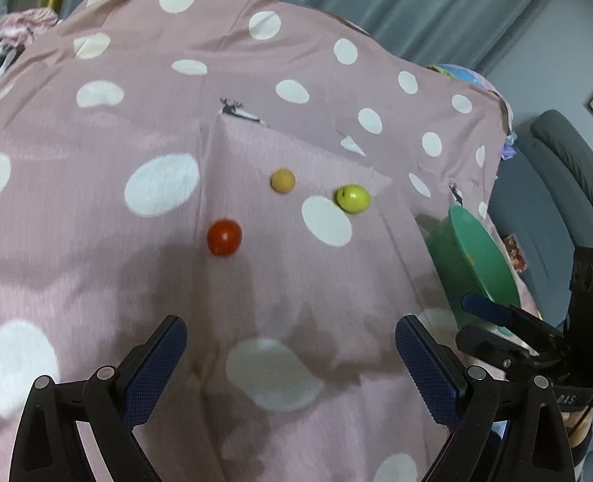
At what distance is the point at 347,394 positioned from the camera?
152 millimetres

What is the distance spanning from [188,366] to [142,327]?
3.6cm

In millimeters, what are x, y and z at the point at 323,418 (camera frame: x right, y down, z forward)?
(18, 113, 140)

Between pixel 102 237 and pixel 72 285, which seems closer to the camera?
pixel 72 285

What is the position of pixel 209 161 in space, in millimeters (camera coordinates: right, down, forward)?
(-78, -72, 221)

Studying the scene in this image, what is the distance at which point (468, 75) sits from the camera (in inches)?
24.72

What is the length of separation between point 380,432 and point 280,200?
24.5 cm

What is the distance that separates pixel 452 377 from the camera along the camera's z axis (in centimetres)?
6.4

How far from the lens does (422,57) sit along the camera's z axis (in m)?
0.943

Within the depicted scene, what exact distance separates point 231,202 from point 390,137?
1.585 ft

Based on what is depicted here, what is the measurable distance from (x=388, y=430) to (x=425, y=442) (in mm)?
62

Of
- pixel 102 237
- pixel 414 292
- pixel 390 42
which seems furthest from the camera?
pixel 390 42

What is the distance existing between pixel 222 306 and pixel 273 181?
0.150m

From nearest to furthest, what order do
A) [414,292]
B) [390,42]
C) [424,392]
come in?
[424,392], [414,292], [390,42]

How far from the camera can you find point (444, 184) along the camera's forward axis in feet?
1.989

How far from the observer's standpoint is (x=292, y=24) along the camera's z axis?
1.357 feet

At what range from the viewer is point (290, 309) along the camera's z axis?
0.693ft

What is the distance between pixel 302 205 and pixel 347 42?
476mm

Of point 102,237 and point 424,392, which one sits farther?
point 102,237

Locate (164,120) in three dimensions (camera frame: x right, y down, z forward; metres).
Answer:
(-0.153, -0.140, 0.255)

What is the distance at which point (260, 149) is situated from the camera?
0.290 m

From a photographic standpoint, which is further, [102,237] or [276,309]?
[276,309]

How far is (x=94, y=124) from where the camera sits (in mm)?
200
